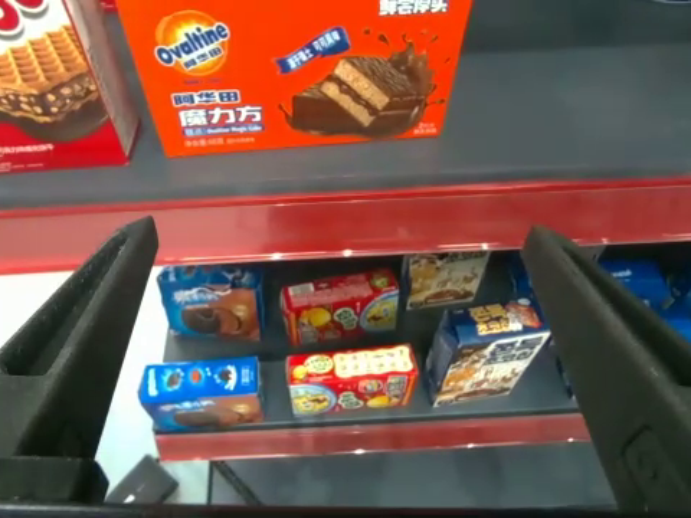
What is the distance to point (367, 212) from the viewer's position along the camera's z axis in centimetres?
27.0

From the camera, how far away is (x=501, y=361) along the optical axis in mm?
545

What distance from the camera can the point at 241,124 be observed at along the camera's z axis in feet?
0.87

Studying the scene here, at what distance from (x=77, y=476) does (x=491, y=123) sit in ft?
1.00

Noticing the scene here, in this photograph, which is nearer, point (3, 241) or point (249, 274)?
point (3, 241)

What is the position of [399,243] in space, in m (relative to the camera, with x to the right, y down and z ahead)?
(0.030, -0.009, 0.284)

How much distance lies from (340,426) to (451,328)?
18.8cm

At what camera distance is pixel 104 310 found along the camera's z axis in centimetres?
9.1

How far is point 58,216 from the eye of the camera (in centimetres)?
25.6

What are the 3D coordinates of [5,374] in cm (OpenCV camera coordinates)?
(-5.6, 1.9, 7.3)

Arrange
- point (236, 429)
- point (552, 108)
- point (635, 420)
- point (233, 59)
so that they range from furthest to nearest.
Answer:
point (236, 429) > point (552, 108) > point (233, 59) > point (635, 420)

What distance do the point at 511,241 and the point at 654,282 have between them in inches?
16.06

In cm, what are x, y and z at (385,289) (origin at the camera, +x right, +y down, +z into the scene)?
(4.4, 3.7, 57.2)

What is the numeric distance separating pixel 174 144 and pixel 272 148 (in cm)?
5.7

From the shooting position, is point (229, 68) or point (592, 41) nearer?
point (229, 68)

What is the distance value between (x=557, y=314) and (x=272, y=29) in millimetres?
187

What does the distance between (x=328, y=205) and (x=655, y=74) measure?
26.7cm

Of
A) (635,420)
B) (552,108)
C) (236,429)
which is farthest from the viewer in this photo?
(236,429)

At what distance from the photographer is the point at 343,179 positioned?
27.1 cm

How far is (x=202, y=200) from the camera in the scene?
25.9cm

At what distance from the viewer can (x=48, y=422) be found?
0.07 m

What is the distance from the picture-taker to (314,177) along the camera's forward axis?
0.27m
